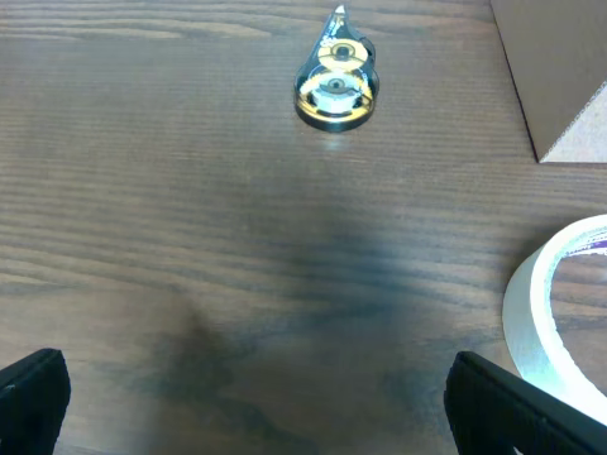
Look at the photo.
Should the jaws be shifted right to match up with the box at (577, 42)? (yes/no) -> yes
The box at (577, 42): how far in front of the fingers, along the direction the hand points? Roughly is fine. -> 0.12 meters or so.
